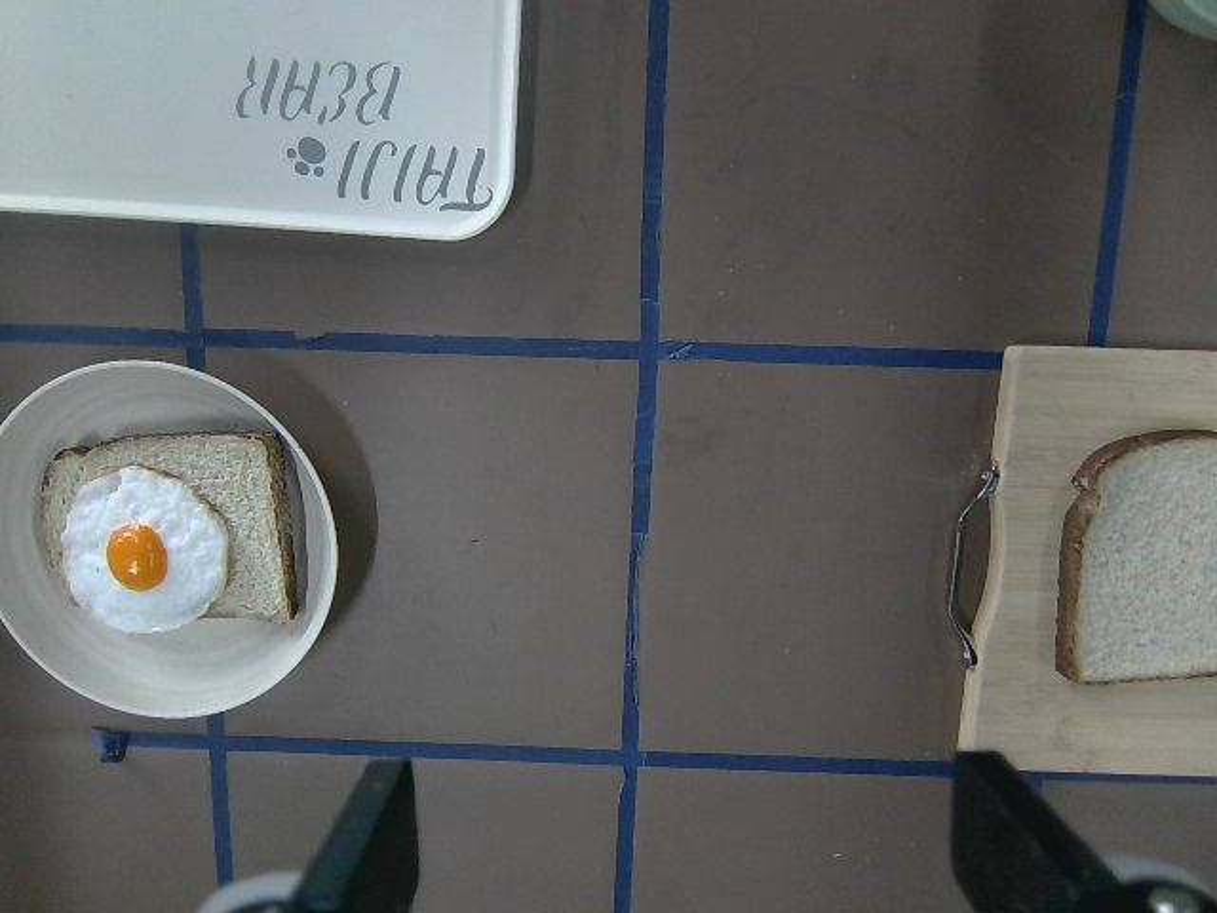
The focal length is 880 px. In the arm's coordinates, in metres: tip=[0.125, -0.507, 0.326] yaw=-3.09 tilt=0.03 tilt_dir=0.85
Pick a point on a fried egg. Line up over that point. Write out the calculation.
Fried egg: at (145, 543)
Where the gripper would land: (646, 484)
Offset right in the image ≈ -0.266 m
Offset up in the image ≈ -0.022 m
Image right, in the arm's axes = (cos(yaw), sin(yaw)) = (cos(-3.09), sin(-3.09)) = (-0.999, -0.052)
Image up, in the arm's axes = (-sin(yaw), cos(yaw)) = (0.052, -0.999)
Move = offset right × image right + offset up × image up = -0.266 × (-0.999, -0.052) + (-0.022) × (0.052, -0.999) = (0.265, 0.036) m
Target = tip + move = (0.125, -0.507) + (0.265, 0.036) = (0.390, -0.471) m
Length of the move = √(0.265² + 0.036²) = 0.267 m
Already lined up (within 0.02 m)? 0.267 ≥ 0.02, so no
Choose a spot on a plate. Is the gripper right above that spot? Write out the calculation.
Plate: at (204, 666)
Where the gripper would land: (646, 484)
Offset right in the image ≈ -0.254 m
Offset up in the image ≈ -0.101 m
Image right, in the arm's axes = (cos(yaw), sin(yaw)) = (cos(-3.09), sin(-3.09)) = (-0.999, -0.052)
Image up, in the arm's axes = (-sin(yaw), cos(yaw)) = (0.052, -0.999)
Move = offset right × image right + offset up × image up = -0.254 × (-0.999, -0.052) + (-0.101) × (0.052, -0.999) = (0.248, 0.114) m
Target = tip + move = (0.125, -0.507) + (0.248, 0.114) = (0.373, -0.393) m
Length of the move = √(0.248² + 0.114²) = 0.273 m
Lined up (within 0.02 m)? 0.273 ≥ 0.02, so no
